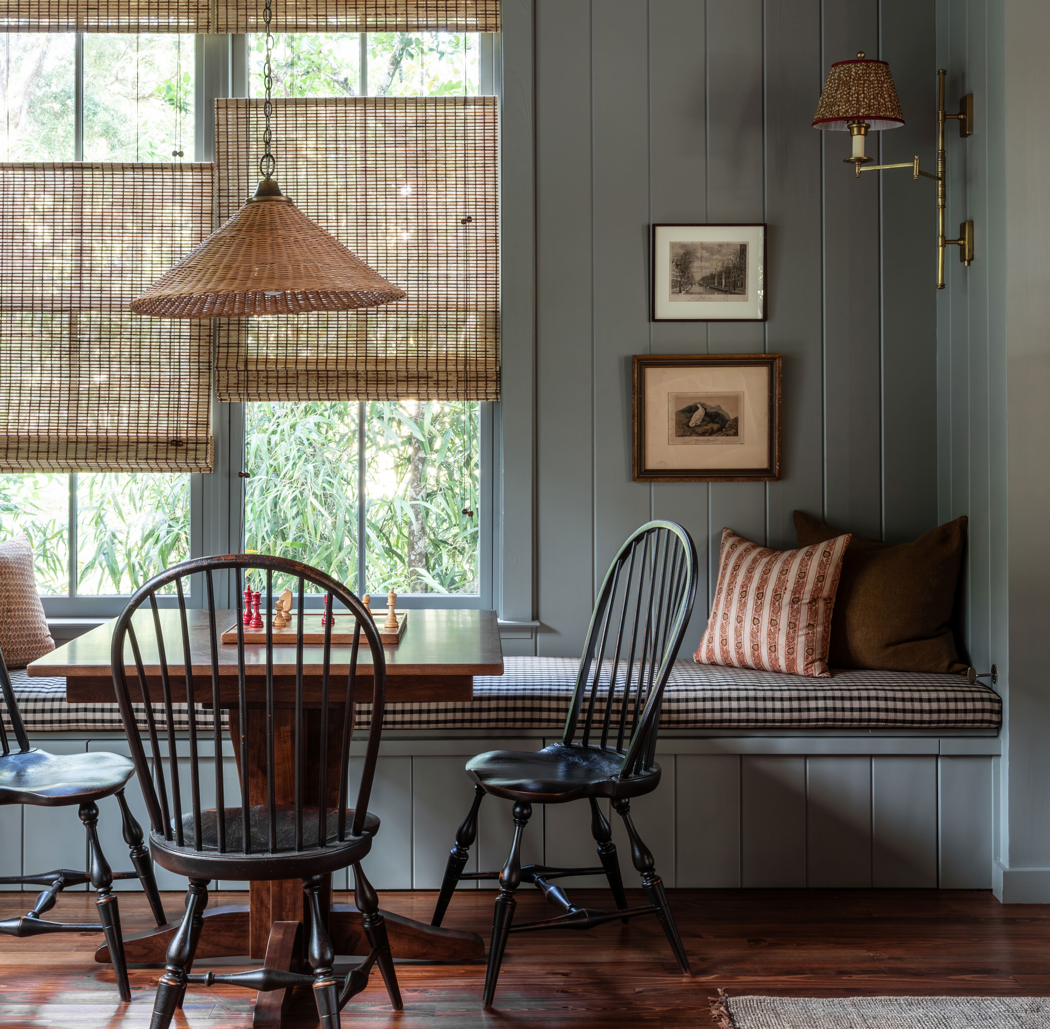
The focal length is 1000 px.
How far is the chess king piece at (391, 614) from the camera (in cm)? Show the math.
Edge pixels: (391, 588), (395, 631)
Real size ≈ 10.0 cm
Apparent size = √((395 − 391)² + (631 − 588)²) = 43 px
Distance = focal length × real size ÷ apparent size = 1000 × 10.0 ÷ 43 = 232.6 cm
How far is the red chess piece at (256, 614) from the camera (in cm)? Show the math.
Edge pixels: (256, 591), (256, 629)
Real size ≈ 9.0 cm
Apparent size = 629 − 591 = 38 px
Distance = focal length × real size ÷ apparent size = 1000 × 9.0 ÷ 38 = 236.8 cm
